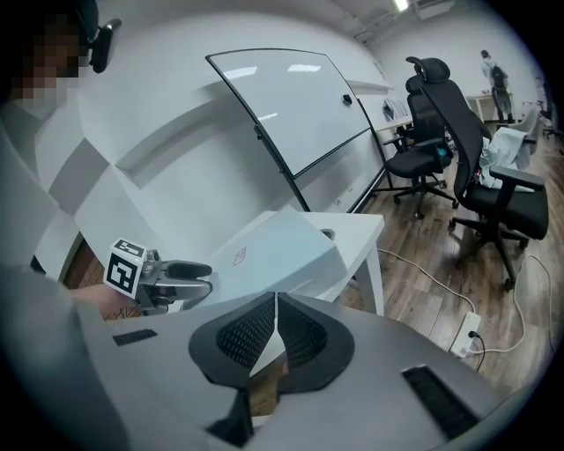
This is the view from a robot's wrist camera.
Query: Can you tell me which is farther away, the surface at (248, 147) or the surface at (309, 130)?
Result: the surface at (248, 147)
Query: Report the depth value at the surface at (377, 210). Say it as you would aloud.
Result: one thousand two hundred sixty-three millimetres
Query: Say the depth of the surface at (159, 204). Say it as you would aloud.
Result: six hundred thirty-seven millimetres
